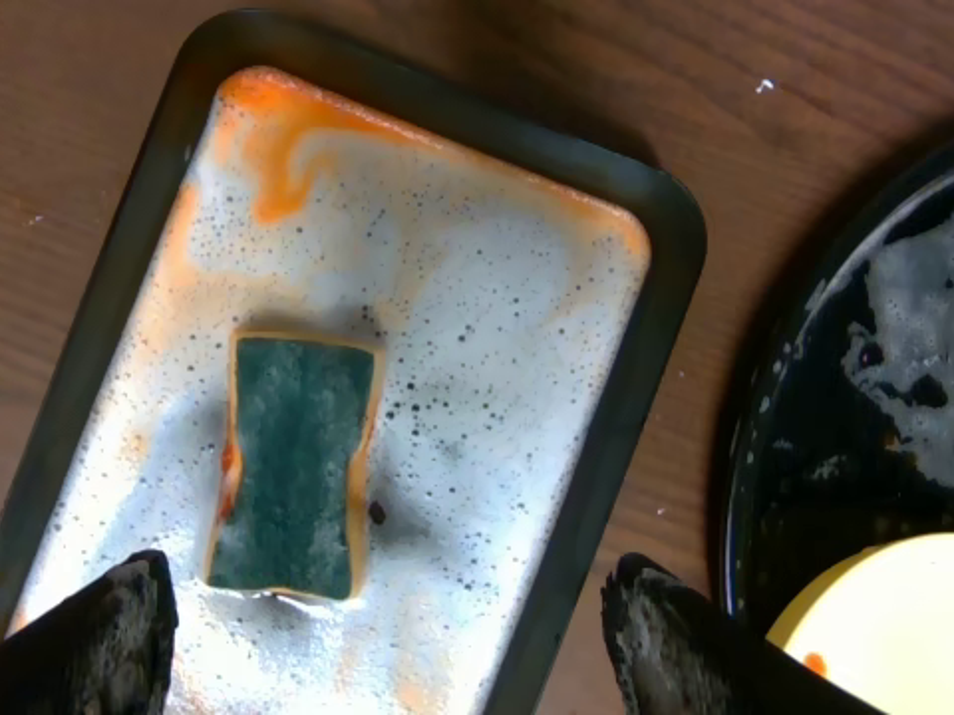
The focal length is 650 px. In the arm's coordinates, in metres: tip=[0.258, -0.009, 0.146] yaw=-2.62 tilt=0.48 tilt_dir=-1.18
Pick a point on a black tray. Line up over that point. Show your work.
Black tray: at (943, 340)
Going straight down, the gripper lands at: (360, 463)
Error right in the image ≈ 0.233 m
Error up in the image ≈ 0.047 m
Image right, in the arm's axes = (cos(yaw), sin(yaw)) = (cos(-2.62), sin(-2.62)) = (-0.867, -0.498)
Image up, in the arm's axes = (-sin(yaw), cos(yaw)) = (0.498, -0.867)
Move = error right · image right + error up · image up = 0.233 · (-0.867, -0.498) + 0.047 · (0.498, -0.867) = (-0.179, -0.157) m
Goal = tip + move = (0.258, -0.009) + (-0.179, -0.157) = (0.079, -0.166) m
Distance to move = √((-0.179)² + (-0.157)²) = 0.238 m
Lined up already (within 0.02 m)? 0.238 ≥ 0.02, so no
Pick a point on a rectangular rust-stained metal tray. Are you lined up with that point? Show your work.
Rectangular rust-stained metal tray: at (636, 398)
Going straight down, the gripper lands at: (360, 463)
Error right in the image ≈ 0.109 m
Error up in the image ≈ 0.023 m
Image right, in the arm's axes = (cos(yaw), sin(yaw)) = (cos(-2.62), sin(-2.62)) = (-0.867, -0.498)
Image up, in the arm's axes = (-sin(yaw), cos(yaw)) = (0.498, -0.867)
Move = error right · image right + error up · image up = 0.109 · (-0.867, -0.498) + 0.023 · (0.498, -0.867) = (-0.083, -0.074) m
Goal = tip + move = (0.258, -0.009) + (-0.083, -0.074) = (0.175, -0.083) m
Distance to move = √((-0.083)² + (-0.074)²) = 0.111 m
Lined up (within 0.02 m)? 0.111 ≥ 0.02, so no
